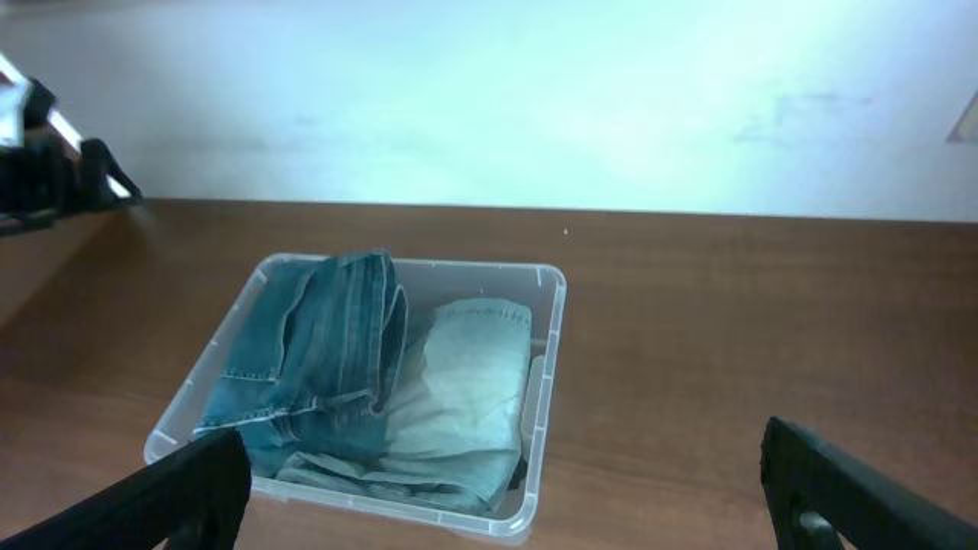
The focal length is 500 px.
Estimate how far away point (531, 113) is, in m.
0.691
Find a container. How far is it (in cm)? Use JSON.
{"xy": [439, 281], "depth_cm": 60.9}
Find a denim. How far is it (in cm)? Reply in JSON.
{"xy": [300, 391], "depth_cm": 49.7}
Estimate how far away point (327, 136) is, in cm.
80.4
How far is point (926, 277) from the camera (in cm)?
61.6
